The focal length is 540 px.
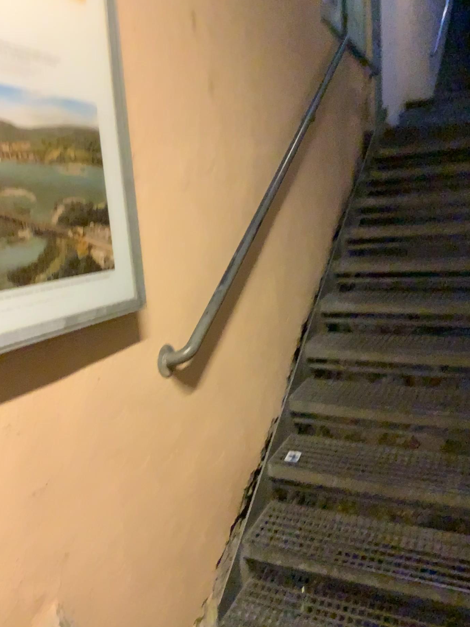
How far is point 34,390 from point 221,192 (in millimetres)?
1068

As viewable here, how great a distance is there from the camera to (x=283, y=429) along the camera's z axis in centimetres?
234

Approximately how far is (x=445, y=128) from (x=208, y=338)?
2.95 m

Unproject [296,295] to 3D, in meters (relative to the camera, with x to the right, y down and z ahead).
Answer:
(0.30, -0.09, 2.63)

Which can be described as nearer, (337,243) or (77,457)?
(77,457)

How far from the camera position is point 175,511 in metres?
1.70

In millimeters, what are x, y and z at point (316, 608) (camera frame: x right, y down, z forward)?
(274, 991, 1843)

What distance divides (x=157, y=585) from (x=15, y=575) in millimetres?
600

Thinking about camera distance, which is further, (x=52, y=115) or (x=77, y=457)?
(x=77, y=457)

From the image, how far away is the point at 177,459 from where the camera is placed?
1.71m

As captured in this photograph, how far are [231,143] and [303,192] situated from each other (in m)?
0.78

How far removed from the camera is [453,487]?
6.50 ft

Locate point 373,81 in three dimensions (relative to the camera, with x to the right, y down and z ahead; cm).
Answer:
(111, -187, 436)

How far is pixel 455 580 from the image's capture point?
1772 mm

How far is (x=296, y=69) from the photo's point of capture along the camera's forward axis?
2.67 m

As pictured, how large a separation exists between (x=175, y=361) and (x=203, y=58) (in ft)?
3.34

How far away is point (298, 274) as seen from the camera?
2659mm

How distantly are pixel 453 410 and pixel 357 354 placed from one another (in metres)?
0.52

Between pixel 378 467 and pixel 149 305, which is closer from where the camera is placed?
pixel 149 305

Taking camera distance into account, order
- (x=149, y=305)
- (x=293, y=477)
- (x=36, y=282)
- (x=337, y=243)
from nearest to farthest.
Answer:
1. (x=36, y=282)
2. (x=149, y=305)
3. (x=293, y=477)
4. (x=337, y=243)

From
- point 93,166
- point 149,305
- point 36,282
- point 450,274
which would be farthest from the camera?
point 450,274

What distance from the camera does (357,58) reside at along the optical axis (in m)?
3.81

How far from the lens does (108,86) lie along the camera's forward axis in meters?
1.28
